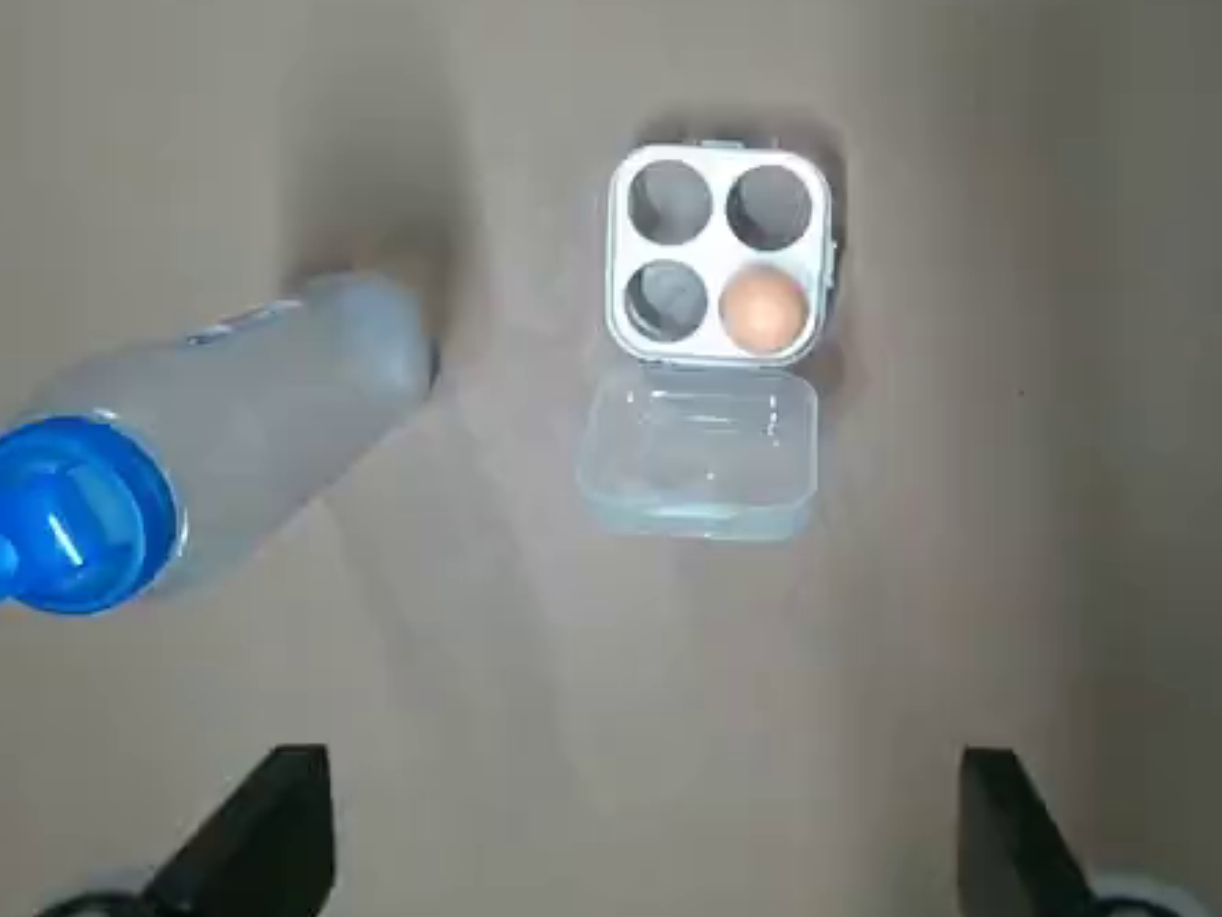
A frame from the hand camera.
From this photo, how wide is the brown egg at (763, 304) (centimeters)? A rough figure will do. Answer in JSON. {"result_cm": 4}
